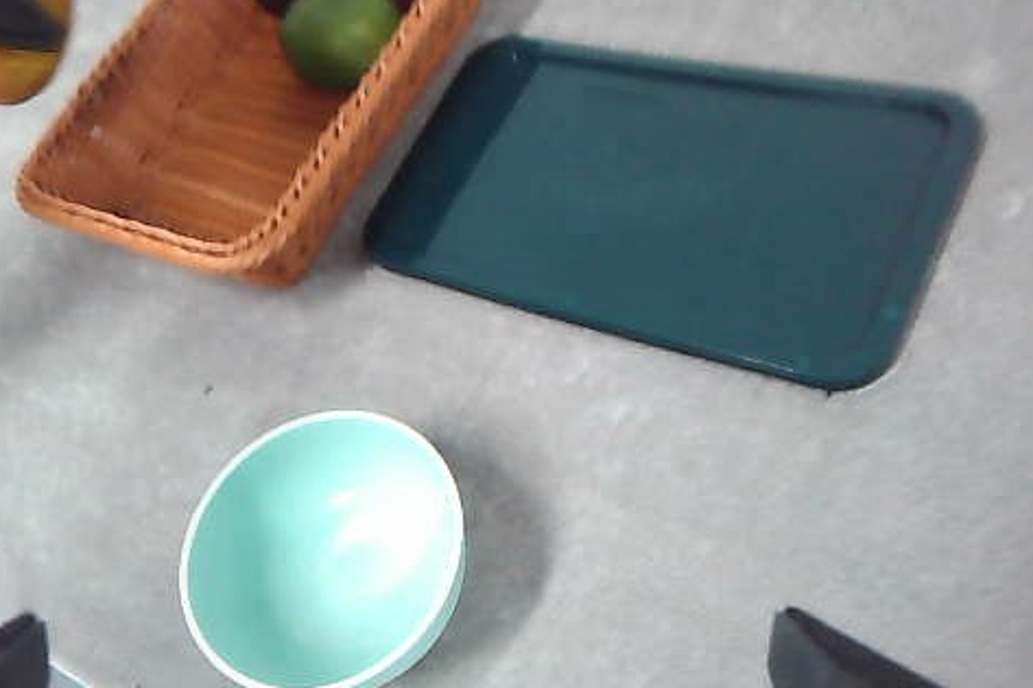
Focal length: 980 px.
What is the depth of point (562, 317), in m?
0.466
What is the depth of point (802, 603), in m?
0.374
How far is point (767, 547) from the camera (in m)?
0.388
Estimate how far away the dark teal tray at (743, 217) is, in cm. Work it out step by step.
Physical size ≈ 26.7 cm
Opposite edges: (430, 121), (935, 254)
Size in the image = √((935 − 430)² + (254 − 121)²) = 522 px
Distance = focal length × physical size / size in the image = 980 × 26.7 / 522 = 50.1 cm
